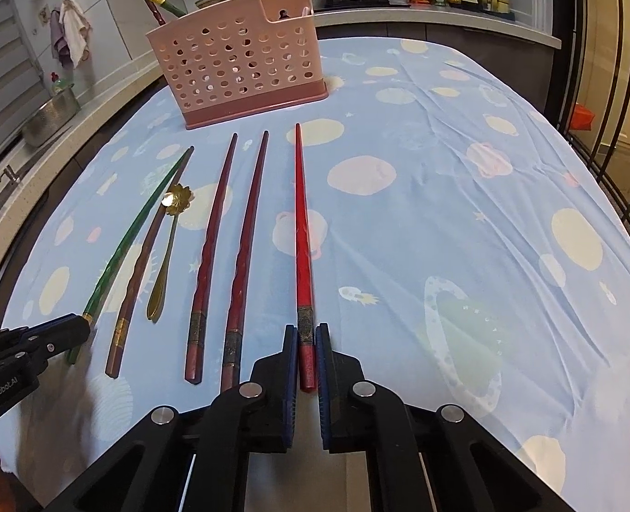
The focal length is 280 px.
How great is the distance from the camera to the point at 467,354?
113mm

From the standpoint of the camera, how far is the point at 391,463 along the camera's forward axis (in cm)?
4.6

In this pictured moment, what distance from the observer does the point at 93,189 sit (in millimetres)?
281

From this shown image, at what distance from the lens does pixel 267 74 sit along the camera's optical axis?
266 millimetres

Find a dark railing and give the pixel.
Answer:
(613, 139)

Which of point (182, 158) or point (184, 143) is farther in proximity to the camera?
point (184, 143)

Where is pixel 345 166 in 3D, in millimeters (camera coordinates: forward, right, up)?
(206, 23, 67)

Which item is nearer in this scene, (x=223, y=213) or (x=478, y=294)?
(x=478, y=294)

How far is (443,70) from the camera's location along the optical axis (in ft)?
1.076

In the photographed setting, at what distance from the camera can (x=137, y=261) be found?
185 millimetres

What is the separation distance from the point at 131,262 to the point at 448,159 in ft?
0.842

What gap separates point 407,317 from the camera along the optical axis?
0.131 metres

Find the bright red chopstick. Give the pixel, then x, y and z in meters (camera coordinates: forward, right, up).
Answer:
(300, 230), at (0.171, -0.008, 0.015)

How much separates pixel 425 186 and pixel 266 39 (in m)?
0.225

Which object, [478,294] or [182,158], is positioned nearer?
[478,294]

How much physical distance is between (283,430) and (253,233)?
13.7 cm

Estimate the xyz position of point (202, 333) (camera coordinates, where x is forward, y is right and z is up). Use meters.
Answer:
(0.141, -0.060, -0.041)

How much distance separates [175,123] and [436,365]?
413 mm

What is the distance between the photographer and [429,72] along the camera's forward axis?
0.322m
